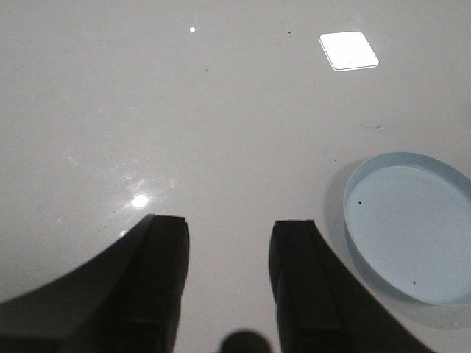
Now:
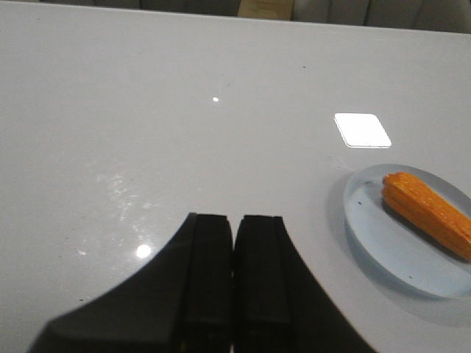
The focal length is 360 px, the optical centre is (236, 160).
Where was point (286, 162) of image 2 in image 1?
[279, 161]
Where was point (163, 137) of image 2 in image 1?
[142, 148]
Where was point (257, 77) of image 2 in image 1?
[239, 54]
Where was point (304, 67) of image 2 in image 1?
[289, 32]
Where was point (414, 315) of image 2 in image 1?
[418, 325]
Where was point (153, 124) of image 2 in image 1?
[129, 133]
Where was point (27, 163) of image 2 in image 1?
out of view
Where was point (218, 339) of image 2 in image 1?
on the gripper
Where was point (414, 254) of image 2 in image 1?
[417, 255]
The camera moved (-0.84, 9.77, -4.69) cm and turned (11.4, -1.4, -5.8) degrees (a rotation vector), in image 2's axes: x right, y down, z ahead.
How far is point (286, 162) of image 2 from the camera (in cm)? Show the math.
Match in image 1: (279, 161)
Lens distortion: small
With the camera's turn undone = (279, 161) rotated by (-11.4, 1.4, 5.8) degrees = (285, 239)
Shift in y = 239 - 162 = 77 px
Pixels from centre = 239 - 160 = 79 px
Depth = (focal length × move down - pixels from centre × move ahead) / shift = (360 × 9.77 - 79 × (-4.69)) / 77 = (3517.2 - (-370.51)) / 77 = 3887.71 / 77 = 50.5 cm
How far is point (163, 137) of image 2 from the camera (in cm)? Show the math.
Match in image 1: (142, 148)
Lens distortion: small
With the camera's turn undone = (142, 148) rotated by (-11.4, 1.4, 5.8) degrees = (148, 211)
Shift in y = 211 - 137 = 74 px
Pixels from centre = 211 - 160 = 51 px
Depth = (focal length × move down - pixels from centre × move ahead) / shift = (360 × 9.77 - 51 × (-4.69)) / 74 = (3517.2 - (-239.19)) / 74 = 3756.39 / 74 = 50.8 cm
